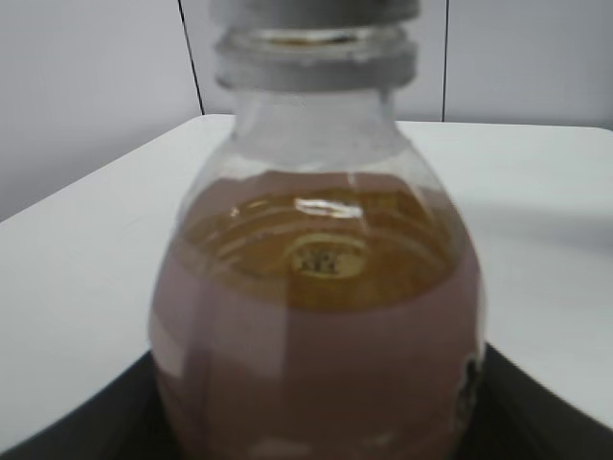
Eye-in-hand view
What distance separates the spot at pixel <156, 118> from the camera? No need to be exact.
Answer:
71 centimetres.
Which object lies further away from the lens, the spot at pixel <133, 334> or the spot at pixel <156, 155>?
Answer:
The spot at pixel <156, 155>.
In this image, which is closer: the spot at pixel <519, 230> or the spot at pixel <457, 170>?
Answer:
The spot at pixel <519, 230>.
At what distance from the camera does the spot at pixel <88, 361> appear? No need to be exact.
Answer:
30 centimetres.
